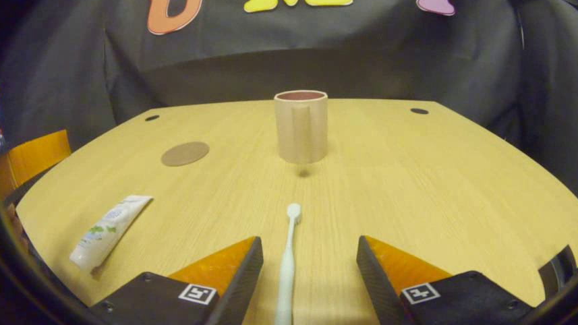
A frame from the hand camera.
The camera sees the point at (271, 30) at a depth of 0.56 m.
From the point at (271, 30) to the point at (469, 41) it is 0.68 m.
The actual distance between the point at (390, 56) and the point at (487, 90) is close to 0.42 m.
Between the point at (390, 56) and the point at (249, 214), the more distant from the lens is the point at (390, 56).
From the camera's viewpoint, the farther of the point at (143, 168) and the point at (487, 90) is the point at (487, 90).
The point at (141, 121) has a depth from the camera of 0.60 m.
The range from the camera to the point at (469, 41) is 0.41 m.
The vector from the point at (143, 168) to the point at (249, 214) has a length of 0.24 m.
